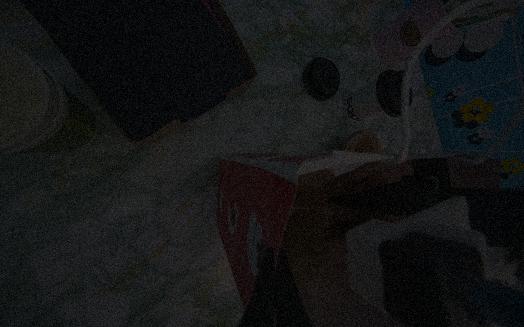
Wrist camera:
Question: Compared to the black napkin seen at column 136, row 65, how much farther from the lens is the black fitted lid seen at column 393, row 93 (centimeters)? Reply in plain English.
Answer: The range offset of the black fitted lid seen at column 393, row 93 beyond the black napkin seen at column 136, row 65 is 10.3cm.

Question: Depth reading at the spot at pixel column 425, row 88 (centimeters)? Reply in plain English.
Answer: From the lens, the spot at pixel column 425, row 88 is about 61.9cm away.

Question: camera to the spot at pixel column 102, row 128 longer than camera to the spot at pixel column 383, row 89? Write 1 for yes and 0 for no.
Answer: 0

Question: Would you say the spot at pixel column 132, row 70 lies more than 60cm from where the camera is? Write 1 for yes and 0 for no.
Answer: 0

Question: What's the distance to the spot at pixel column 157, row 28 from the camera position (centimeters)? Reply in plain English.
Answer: The distance between the lens and the spot at pixel column 157, row 28 is 26.0cm.

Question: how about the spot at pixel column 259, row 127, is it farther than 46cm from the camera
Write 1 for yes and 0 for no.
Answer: 0

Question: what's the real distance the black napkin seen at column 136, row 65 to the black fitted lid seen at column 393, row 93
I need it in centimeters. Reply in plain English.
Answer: The black napkin seen at column 136, row 65 and the black fitted lid seen at column 393, row 93 sit about 42.6cm from each other.

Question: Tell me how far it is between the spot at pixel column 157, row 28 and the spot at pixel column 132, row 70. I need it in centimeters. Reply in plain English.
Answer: The real-world distance between the spot at pixel column 157, row 28 and the spot at pixel column 132, row 70 is approximately 6.9cm.

